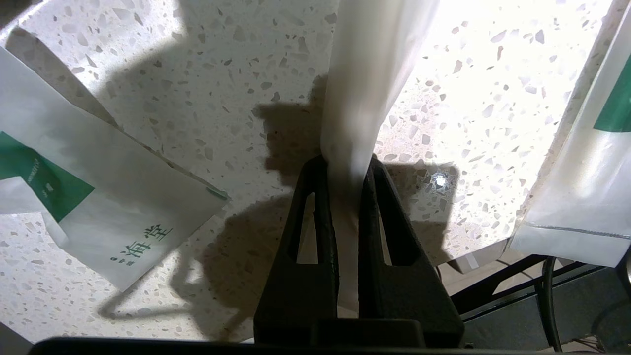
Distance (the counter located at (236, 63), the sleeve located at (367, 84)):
4.5cm
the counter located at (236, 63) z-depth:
11.0cm
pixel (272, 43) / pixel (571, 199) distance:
12.6cm
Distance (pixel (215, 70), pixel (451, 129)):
8.8cm
